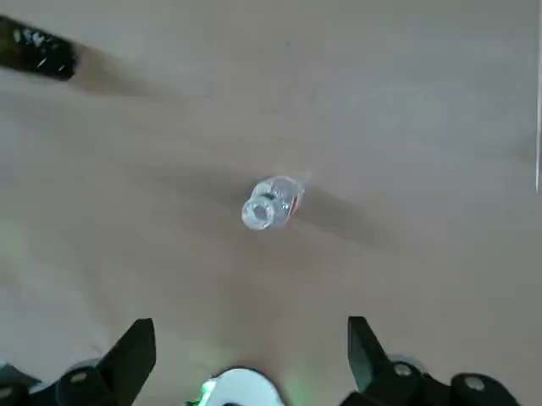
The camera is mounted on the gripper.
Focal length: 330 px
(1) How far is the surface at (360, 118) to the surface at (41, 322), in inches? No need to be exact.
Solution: 35 inches.
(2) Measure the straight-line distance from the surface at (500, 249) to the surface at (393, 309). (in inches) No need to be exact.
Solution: 8 inches.
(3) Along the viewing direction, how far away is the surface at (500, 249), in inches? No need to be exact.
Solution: 21 inches.
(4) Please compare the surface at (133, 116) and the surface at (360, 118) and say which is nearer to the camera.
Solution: The surface at (360, 118).
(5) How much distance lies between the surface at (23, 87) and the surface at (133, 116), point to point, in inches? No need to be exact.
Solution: 11 inches.
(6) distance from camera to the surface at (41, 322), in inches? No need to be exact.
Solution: 32 inches.
